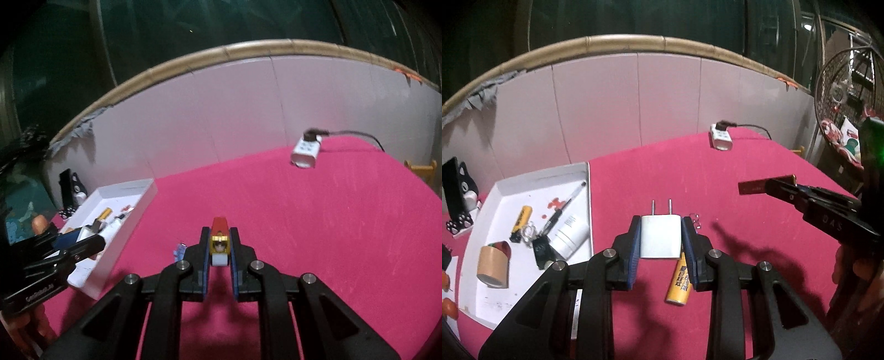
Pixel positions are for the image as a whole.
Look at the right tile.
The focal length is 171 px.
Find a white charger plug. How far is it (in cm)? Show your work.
Position in the image: (660, 239)
Edges: (641, 229), (680, 229)
Apparent size = 680 − 641 = 39 px
Physical size ≈ 2.5 cm
Distance from the camera = focal length × physical size ÷ apparent size = 171 × 2.5 ÷ 39 = 11.0 cm
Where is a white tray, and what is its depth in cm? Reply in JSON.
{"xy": [533, 177], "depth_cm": 29.5}
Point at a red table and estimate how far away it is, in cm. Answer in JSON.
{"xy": [732, 171], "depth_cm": 36.8}
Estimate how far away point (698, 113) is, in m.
0.497
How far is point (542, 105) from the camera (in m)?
0.280
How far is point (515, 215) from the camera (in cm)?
24.5
